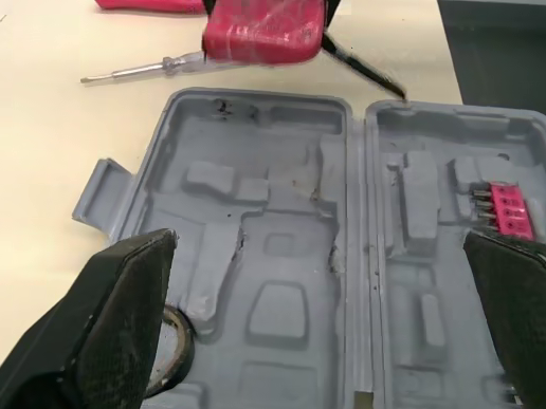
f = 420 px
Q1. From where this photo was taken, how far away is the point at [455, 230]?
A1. 222 millimeters.

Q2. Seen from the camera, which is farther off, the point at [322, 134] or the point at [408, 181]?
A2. The point at [322, 134].

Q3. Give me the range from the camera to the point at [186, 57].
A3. 324 millimeters.

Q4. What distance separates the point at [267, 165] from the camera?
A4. 259 millimeters.

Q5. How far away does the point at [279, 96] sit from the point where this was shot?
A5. 274 millimeters.

